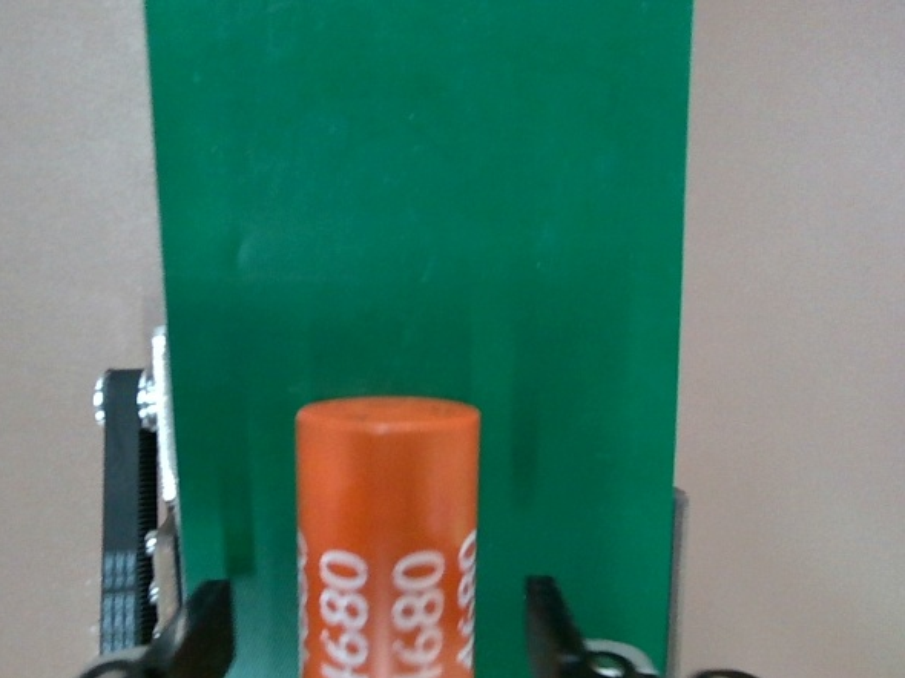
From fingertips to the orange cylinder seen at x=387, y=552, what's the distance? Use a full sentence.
The distance from the fingertips to the orange cylinder seen at x=387, y=552 is 4.8 centimetres.
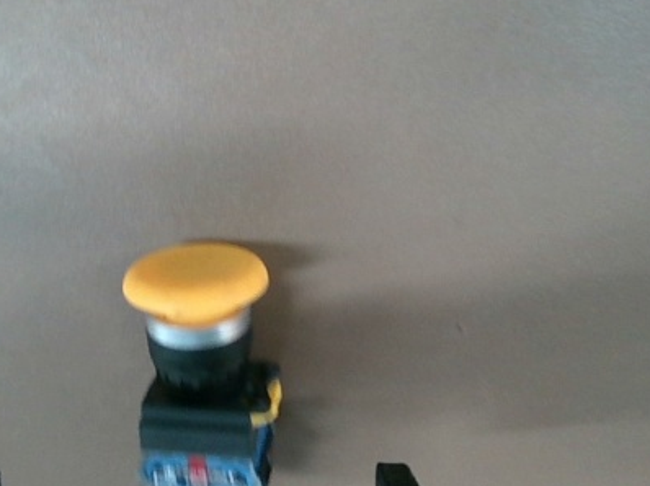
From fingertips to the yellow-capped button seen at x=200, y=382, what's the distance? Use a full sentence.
The distance from the fingertips to the yellow-capped button seen at x=200, y=382 is 2.5 centimetres.
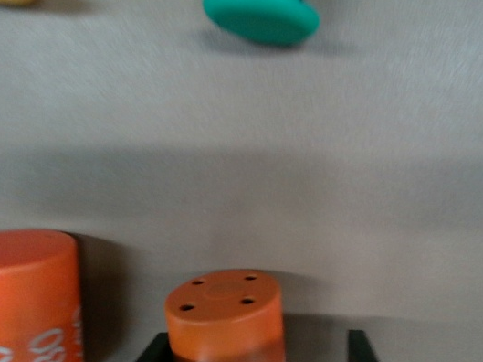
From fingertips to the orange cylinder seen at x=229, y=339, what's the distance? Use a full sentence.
The distance from the fingertips to the orange cylinder seen at x=229, y=339 is 4.8 centimetres.
